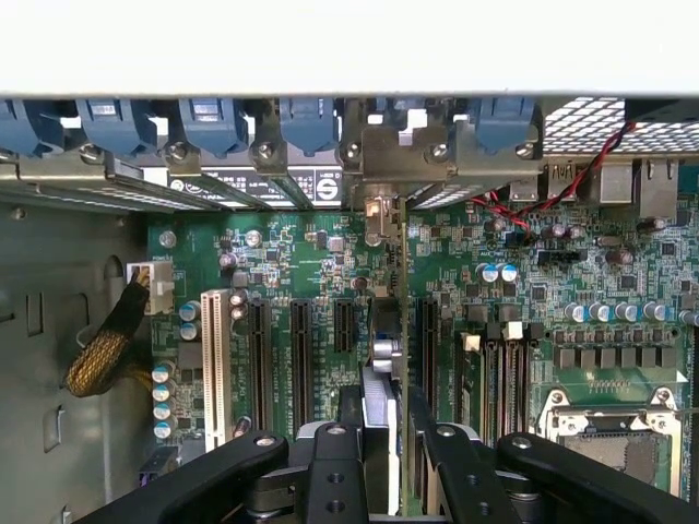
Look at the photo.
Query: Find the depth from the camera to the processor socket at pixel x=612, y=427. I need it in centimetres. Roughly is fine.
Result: 22 cm.
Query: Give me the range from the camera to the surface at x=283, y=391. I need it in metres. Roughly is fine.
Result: 0.21 m.
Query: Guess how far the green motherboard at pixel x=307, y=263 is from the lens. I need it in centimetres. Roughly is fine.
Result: 21 cm.
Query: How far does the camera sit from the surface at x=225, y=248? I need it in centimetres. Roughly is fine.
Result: 21 cm.
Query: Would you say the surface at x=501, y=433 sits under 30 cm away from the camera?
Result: Yes.
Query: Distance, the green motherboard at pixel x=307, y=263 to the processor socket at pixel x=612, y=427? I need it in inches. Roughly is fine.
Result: 7 in.
